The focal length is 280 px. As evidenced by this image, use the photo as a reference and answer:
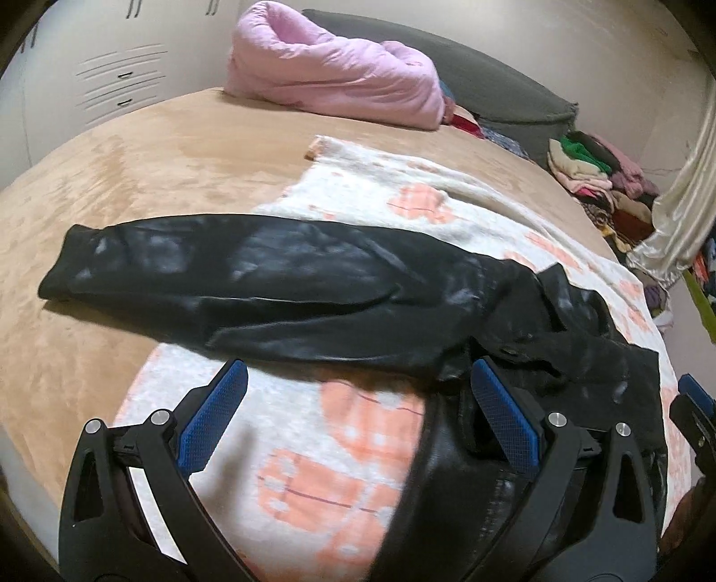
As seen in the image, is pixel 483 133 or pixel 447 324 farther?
pixel 483 133

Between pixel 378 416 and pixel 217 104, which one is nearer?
pixel 378 416

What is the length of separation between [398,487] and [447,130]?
54.84 inches

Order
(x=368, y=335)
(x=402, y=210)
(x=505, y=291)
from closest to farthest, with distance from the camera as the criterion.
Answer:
1. (x=368, y=335)
2. (x=505, y=291)
3. (x=402, y=210)

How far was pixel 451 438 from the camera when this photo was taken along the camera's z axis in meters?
0.15

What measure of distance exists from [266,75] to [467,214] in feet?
2.42

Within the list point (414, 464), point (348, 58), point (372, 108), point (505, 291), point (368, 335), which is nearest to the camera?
point (414, 464)

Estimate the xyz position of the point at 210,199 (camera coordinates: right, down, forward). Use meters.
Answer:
(-0.185, -0.106, 0.298)

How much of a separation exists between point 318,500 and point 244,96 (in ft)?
3.63

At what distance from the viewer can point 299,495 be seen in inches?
4.79

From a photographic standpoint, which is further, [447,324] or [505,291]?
[505,291]

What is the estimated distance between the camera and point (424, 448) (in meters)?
0.15

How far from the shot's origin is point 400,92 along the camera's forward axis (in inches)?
28.97

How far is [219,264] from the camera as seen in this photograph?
0.20 metres

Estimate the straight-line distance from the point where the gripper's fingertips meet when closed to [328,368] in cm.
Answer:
5.8

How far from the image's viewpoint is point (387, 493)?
5.16 inches

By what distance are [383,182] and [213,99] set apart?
82.3 centimetres

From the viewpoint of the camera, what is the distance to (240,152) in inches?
16.33

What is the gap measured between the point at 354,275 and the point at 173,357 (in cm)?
15.6

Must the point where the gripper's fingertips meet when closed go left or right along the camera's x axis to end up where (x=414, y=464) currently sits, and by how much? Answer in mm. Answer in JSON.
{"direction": "right", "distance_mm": 35}

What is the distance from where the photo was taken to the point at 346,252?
0.809ft

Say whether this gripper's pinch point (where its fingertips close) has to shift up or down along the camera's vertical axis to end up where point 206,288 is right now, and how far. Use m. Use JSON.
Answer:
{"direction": "up", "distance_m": 0.031}

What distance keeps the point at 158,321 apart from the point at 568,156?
202.4 cm

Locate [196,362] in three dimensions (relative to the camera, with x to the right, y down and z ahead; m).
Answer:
(-0.108, 0.052, 0.156)

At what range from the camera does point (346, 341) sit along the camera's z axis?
0.601ft

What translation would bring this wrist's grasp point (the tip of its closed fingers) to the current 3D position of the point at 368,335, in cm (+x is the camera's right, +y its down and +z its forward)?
(0.8, 0.1, 6.0)

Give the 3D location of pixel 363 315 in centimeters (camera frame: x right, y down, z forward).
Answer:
(0.4, 2.3, 20.2)
